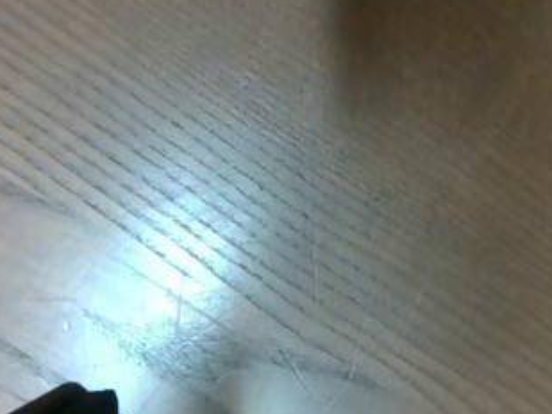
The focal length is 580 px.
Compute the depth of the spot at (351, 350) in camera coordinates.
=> 24.8 centimeters
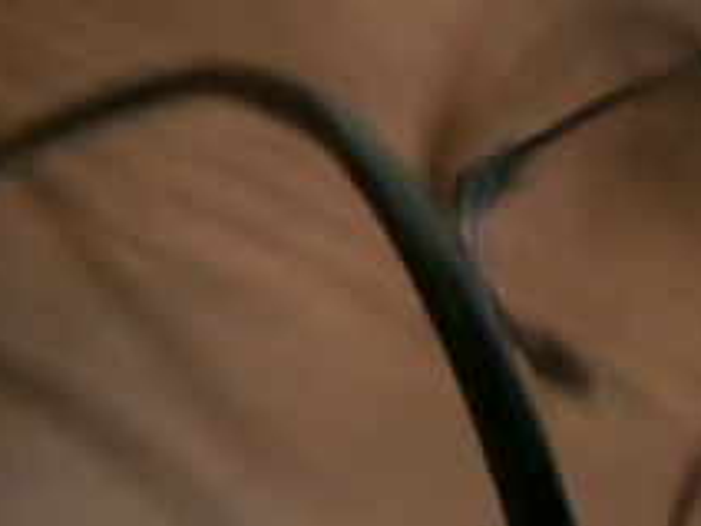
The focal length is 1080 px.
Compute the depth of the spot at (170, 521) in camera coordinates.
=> 34.0 centimeters
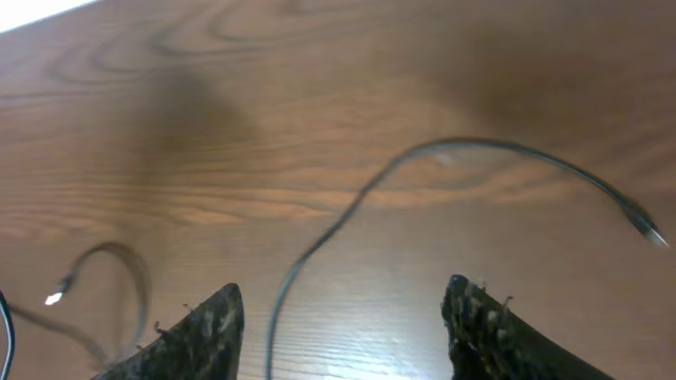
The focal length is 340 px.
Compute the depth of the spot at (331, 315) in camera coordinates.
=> 32.9 centimeters
